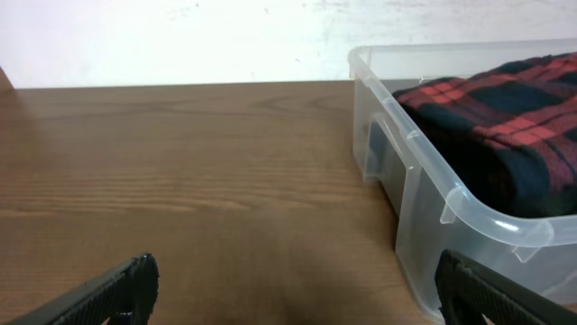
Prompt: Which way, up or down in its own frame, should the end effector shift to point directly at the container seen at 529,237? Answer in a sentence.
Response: You'd move down.

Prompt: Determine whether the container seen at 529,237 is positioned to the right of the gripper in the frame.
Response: yes

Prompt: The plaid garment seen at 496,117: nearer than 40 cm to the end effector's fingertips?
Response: yes

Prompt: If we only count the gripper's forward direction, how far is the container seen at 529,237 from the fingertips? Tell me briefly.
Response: Approx. 3.9 cm.

